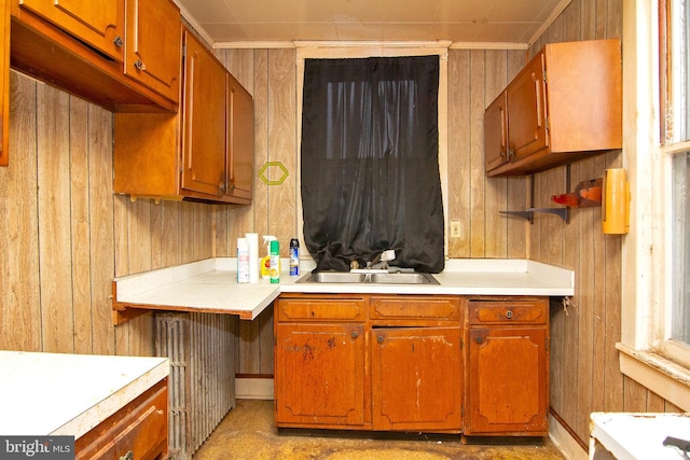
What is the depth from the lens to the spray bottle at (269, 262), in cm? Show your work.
Opposite edges: (270, 235), (270, 283)
Physical size parallel to the image plane ~ 26.8 cm
Apparent size = 283 - 235 = 48 px
Focal length ~ 380 px
Distance = focal length * physical size / apparent size = 380 * 26.8 / 48 = 212.2 cm
